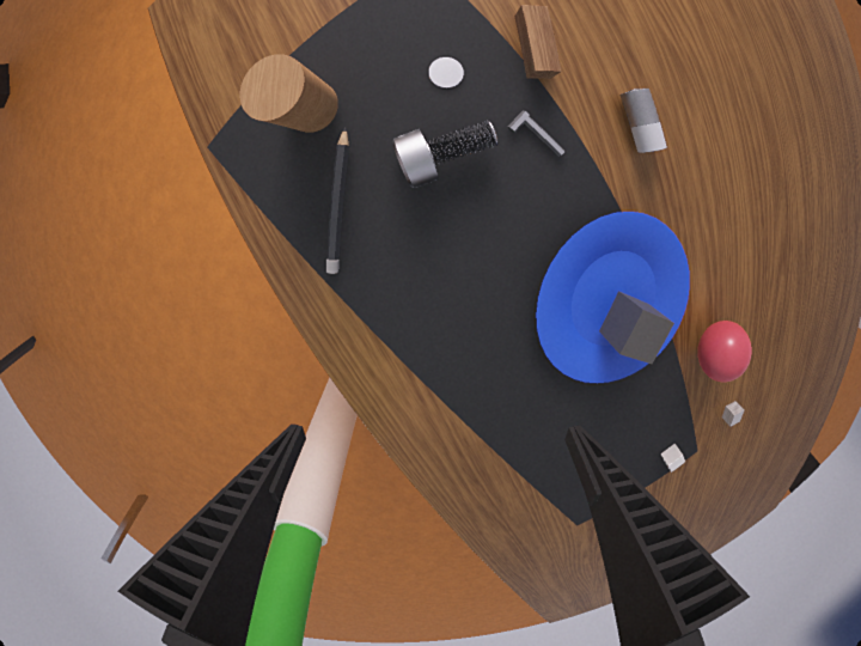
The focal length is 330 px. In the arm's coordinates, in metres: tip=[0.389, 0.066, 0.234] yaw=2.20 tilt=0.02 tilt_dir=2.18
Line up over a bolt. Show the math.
Bolt: at (441, 148)
Where the gripper would land: (431, 284)
Gap right in the image ≈ 0.007 m
Gap up in the image ≈ 0.104 m
Image right, in the arm's axes = (cos(yaw), sin(yaw)) = (cos(2.20), sin(2.20)) = (-0.589, 0.808)
Image up, in the arm's axes = (-sin(yaw), cos(yaw)) = (-0.808, -0.589)
Move = gap right × image right + gap up × image up = 0.007 × (-0.589, 0.808) + 0.104 × (-0.808, -0.589) = (-0.088, -0.056) m
New position = tip + move = (0.389, 0.066) + (-0.088, -0.056) = (0.301, 0.010) m
Length of the move = √((-0.088)² + (-0.056)²) = 0.104 m
Already lined up (within 0.02 m)? 0.104 ≥ 0.02, so no
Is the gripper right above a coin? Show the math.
Coin: at (446, 72)
Where the gripper would land: (431, 284)
Gap right in the image ≈ 0.010 m
Gap up in the image ≈ 0.166 m
Image right, in the arm's axes = (cos(yaw), sin(yaw)) = (cos(2.20), sin(2.20)) = (-0.589, 0.808)
Image up, in the arm's axes = (-sin(yaw), cos(yaw)) = (-0.808, -0.589)
Move = gap right × image right + gap up × image up = 0.010 × (-0.589, 0.808) + 0.166 × (-0.808, -0.589) = (-0.140, -0.090) m
New position = tip + move = (0.389, 0.066) + (-0.140, -0.090) = (0.249, -0.024) m
Length of the move = √((-0.140)² + (-0.090)²) = 0.166 m
Lined up (within 0.02 m)? 0.166 ≥ 0.02, so no
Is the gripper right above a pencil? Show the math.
Pencil: at (337, 203)
Where the gripper would land: (431, 284)
Gap right in the image ≈ -0.069 m
Gap up in the image ≈ 0.067 m
Image right, in the arm's axes = (cos(yaw), sin(yaw)) = (cos(2.20), sin(2.20)) = (-0.589, 0.808)
Image up, in the arm's axes = (-sin(yaw), cos(yaw)) = (-0.808, -0.589)
Move = gap right × image right + gap up × image up = -0.069 × (-0.589, 0.808) + 0.067 × (-0.808, -0.589) = (-0.013, -0.095) m
New position = tip + move = (0.389, 0.066) + (-0.013, -0.095) = (0.376, -0.029) m
Length of the move = √((-0.013)² + (-0.095)²) = 0.096 m
Lined up (within 0.02 m)? 0.096 ≥ 0.02, so no
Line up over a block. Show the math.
Block: at (537, 42)
Where the gripper would land: (431, 284)
Gap right in the image ≈ 0.072 m
Gap up in the image ≈ 0.190 m
Image right, in the arm's axes = (cos(yaw), sin(yaw)) = (cos(2.20), sin(2.20)) = (-0.589, 0.808)
Image up, in the arm's axes = (-sin(yaw), cos(yaw)) = (-0.808, -0.589)
Move = gap right × image right + gap up × image up = 0.072 × (-0.589, 0.808) + 0.190 × (-0.808, -0.589) = (-0.196, -0.054) m
New position = tip + move = (0.389, 0.066) + (-0.196, -0.054) = (0.193, 0.012) m
Length of the move = √((-0.196)² + (-0.054)²) = 0.203 m
Already lined up (within 0.02 m)? 0.203 ≥ 0.02, so no
